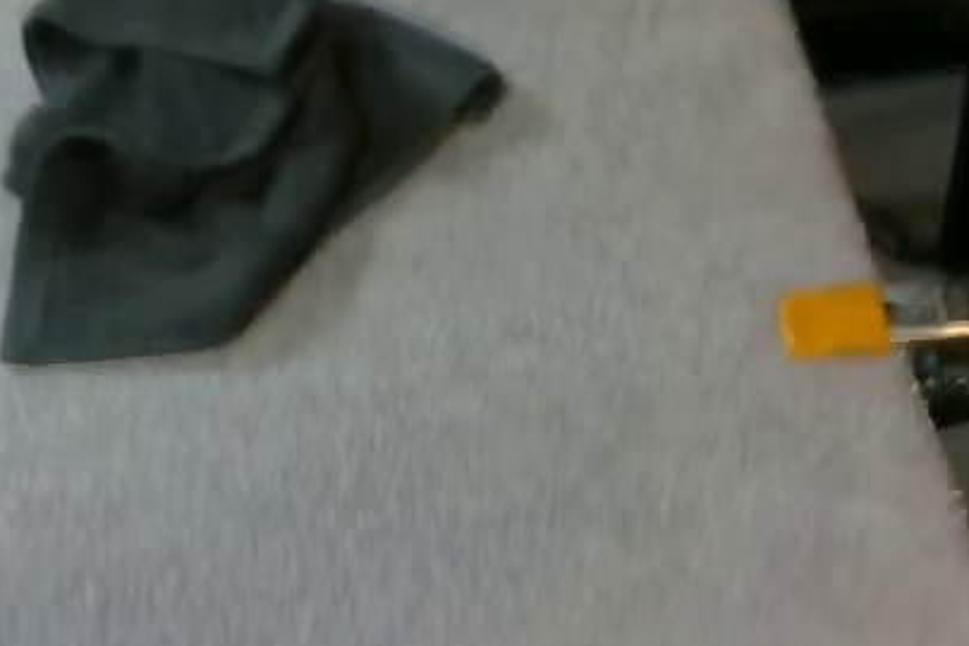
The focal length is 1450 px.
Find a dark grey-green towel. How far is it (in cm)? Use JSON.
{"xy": [226, 108], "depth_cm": 58.3}
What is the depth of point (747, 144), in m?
0.57
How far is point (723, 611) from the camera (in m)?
0.45
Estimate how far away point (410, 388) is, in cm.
52.4
